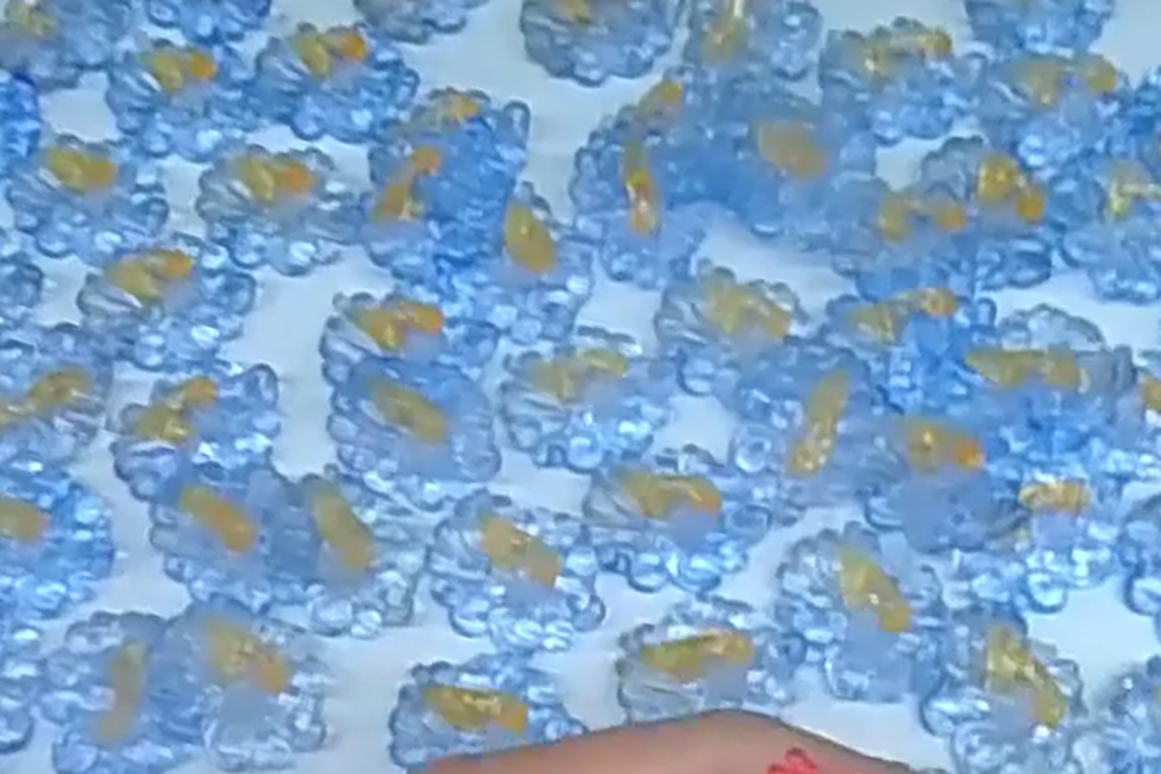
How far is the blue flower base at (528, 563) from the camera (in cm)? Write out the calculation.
Edge pixels: (427, 570), (598, 570)
Actual span ≈ 3.6 cm
Span in pixels = 598 - 427 = 171 px
Focal length ≈ 1290 px
Depth = focal length * actual span / span in pixels = 1290 * 3.6 / 171 = 27.2 cm
